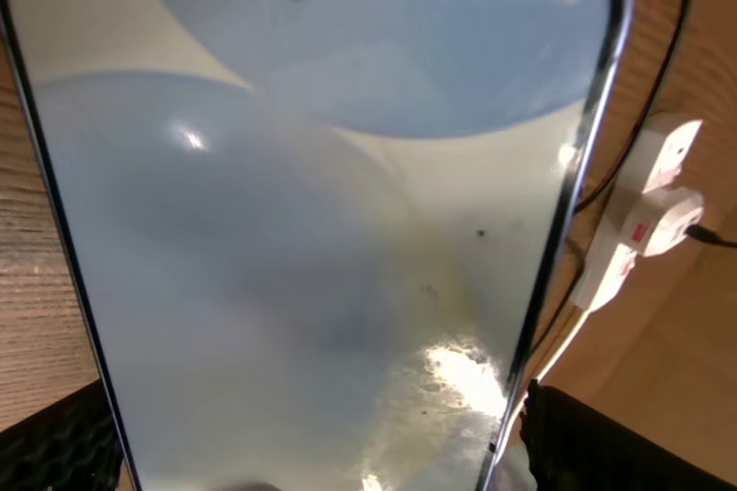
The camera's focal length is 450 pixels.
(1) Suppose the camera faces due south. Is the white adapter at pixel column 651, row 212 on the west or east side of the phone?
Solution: west
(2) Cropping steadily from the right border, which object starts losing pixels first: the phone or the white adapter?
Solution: the white adapter
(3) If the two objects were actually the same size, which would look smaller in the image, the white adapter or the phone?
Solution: the white adapter
